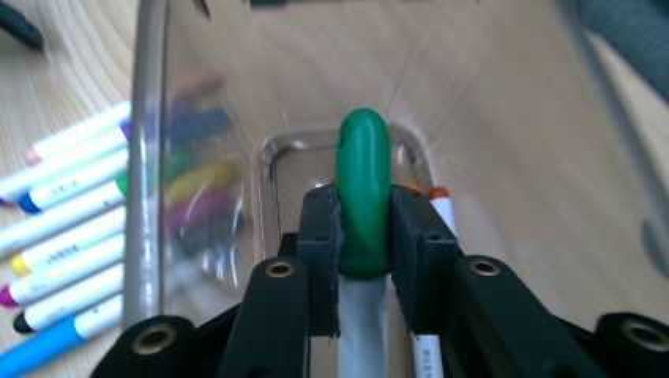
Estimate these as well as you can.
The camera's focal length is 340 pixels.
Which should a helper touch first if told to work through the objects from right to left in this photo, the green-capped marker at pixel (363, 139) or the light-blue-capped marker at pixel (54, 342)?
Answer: The green-capped marker
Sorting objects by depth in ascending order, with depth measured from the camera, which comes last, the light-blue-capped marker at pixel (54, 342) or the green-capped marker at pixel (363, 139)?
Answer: The light-blue-capped marker
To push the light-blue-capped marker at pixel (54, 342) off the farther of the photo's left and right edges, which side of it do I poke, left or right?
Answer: Left
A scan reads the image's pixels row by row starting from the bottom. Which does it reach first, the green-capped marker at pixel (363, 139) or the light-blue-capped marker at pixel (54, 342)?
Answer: The light-blue-capped marker
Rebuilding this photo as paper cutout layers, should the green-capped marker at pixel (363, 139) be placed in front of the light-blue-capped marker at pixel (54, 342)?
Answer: Yes
